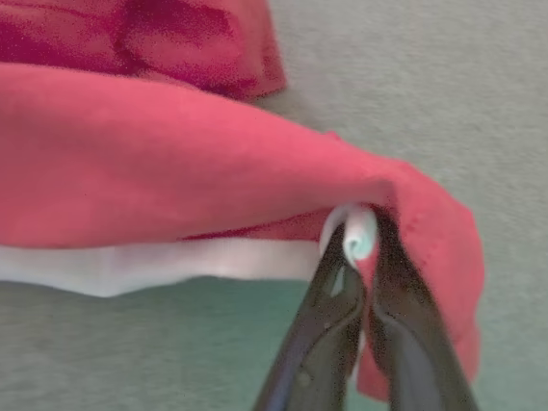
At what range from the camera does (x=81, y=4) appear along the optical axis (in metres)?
0.15

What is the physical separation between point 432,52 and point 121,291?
16.2cm

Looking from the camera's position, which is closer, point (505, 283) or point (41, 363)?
point (41, 363)

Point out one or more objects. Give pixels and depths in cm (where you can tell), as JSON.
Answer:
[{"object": "rolled white hem", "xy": [82, 268], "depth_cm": 13.7}, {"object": "jersey", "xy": [35, 129]}]

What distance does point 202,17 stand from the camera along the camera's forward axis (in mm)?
147

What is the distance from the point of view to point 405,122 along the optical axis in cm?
18.6

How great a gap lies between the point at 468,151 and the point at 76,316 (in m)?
0.15

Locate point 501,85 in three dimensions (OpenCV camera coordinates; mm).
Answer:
(105, -56, 205)

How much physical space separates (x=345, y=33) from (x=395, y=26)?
1.04 inches

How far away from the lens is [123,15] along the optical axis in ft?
0.49

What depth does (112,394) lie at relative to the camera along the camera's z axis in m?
0.14

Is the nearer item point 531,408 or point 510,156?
point 531,408

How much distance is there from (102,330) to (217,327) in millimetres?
31

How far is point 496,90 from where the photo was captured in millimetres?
202

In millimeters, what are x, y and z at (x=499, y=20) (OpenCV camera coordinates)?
(116, -96, 227)

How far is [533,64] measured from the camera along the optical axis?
0.21m

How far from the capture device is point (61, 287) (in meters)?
0.14

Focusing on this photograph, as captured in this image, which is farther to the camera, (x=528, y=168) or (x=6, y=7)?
(x=528, y=168)
